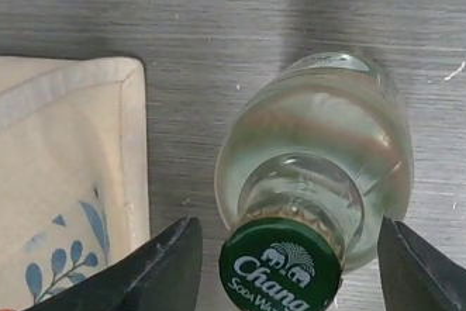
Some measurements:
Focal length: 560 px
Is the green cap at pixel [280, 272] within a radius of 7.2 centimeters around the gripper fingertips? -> yes
